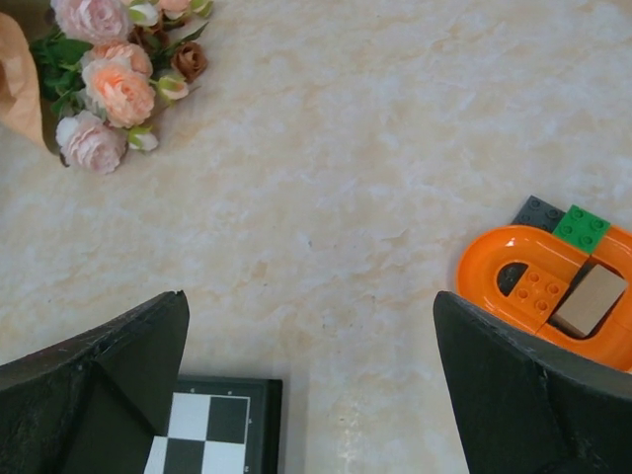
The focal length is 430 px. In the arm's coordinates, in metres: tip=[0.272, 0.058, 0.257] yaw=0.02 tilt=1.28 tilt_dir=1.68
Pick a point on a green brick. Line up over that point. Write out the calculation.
Green brick: pixel (581, 229)
Going straight down, the gripper lands at: (388, 371)
Error right in the image ≈ 0.162 m
Error up in the image ≈ 0.100 m
Image right, in the arm's axes = (cos(yaw), sin(yaw)) = (cos(0.02), sin(0.02)) = (1.000, 0.020)
Image up, in the arm's axes = (-sin(yaw), cos(yaw)) = (-0.020, 1.000)
Move = error right × image right + error up × image up = 0.162 × (1.000, 0.020) + 0.100 × (-0.020, 1.000) = (0.160, 0.103) m
Target = tip + move = (0.272, 0.058) + (0.160, 0.103) = (0.432, 0.161) m
Length of the move = √(0.160² + 0.103²) = 0.190 m
Lined up already (within 0.02 m)? 0.190 ≥ 0.02, so no
